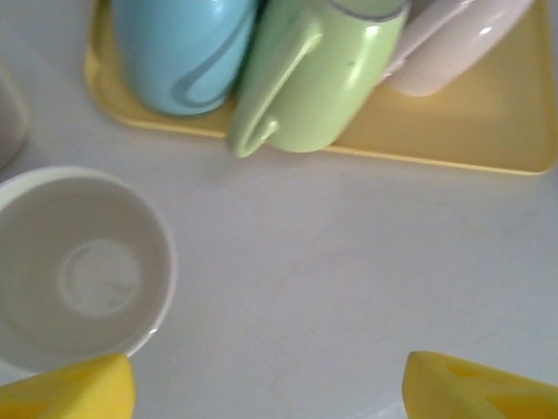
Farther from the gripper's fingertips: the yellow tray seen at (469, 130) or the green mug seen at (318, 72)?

The yellow tray.

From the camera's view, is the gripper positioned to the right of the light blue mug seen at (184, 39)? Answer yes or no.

Yes.

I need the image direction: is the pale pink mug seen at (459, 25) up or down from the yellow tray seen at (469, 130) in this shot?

Up.

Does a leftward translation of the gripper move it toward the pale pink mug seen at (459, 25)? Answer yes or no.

No.

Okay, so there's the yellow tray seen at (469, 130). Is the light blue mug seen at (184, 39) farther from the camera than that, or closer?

Closer.

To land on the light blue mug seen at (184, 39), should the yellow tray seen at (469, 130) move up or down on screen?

Up.

